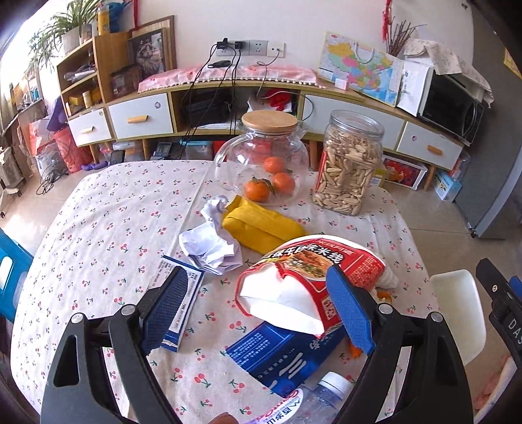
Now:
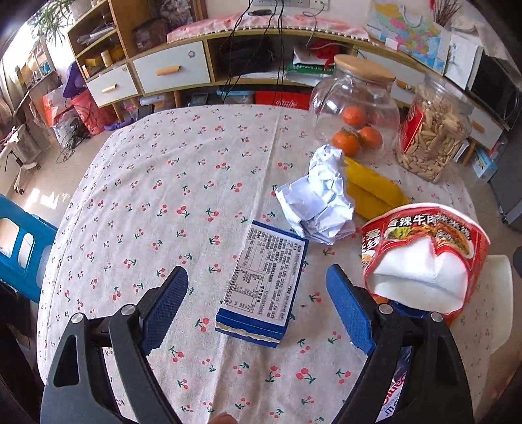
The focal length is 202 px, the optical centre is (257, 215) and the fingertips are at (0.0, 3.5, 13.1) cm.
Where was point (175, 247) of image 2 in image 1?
[116, 273]
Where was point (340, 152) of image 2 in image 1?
[218, 201]
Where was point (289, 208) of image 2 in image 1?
[183, 245]
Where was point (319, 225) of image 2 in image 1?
[206, 259]
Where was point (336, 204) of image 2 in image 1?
[219, 243]
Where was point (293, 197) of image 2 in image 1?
[188, 237]
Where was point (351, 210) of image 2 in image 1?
[231, 247]
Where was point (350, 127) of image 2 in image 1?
[267, 174]
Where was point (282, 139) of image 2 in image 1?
[204, 190]
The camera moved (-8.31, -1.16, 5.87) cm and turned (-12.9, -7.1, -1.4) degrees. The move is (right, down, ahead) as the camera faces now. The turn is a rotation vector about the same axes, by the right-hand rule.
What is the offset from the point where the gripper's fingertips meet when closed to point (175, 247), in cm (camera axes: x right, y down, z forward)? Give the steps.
In image 1: (116, 273)
Lens distortion: too large to triangulate
Estimated depth ~ 20.2 cm
Right of the camera ~ -8.8 cm
Down from the camera ~ 3.4 cm
From the fingertips = (right, down, depth) - fingertips = (-8.8, 3.4, 20.2) - (0.0, 3.5, 13.1) = (-8.8, -0.1, 7.1) cm
Is that point where the fingertips would close? no
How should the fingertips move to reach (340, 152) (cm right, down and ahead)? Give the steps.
In image 1: (218, 201)
Lens distortion: too large to triangulate
Estimated depth ~ 15.0 cm
Right of the camera ~ 6.8 cm
Down from the camera ~ -5.3 cm
From the fingertips = (right, down, depth) - fingertips = (6.8, -5.3, 15.0) - (0.0, 3.5, 13.1) = (6.8, -8.8, 1.9) cm
Is that point where the fingertips would close? no
